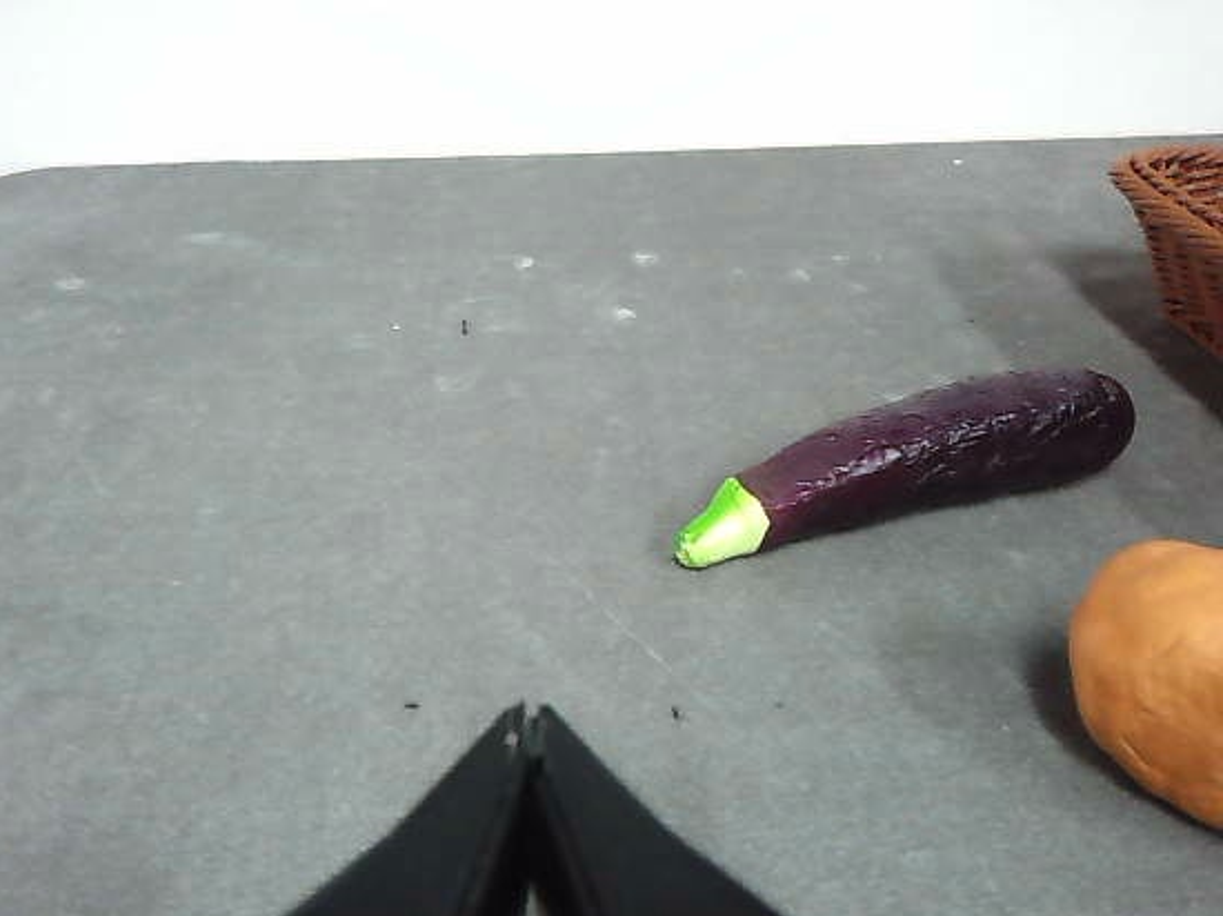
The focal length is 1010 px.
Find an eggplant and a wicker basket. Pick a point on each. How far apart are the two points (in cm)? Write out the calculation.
Eggplant: at (1017, 432), depth ≈ 33.3 cm
Wicker basket: at (1170, 187), depth ≈ 42.0 cm
Gap across the image ≈ 15.3 cm
Depth gap = 42.0 − 33.3 = 8.7 cm
Straight-line distance = √(gap across the image² + depth gap²) = √(15.3² + 8.7²) = 17.6 cm
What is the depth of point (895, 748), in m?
0.265
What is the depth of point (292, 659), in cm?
29.8
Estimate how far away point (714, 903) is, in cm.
8.3
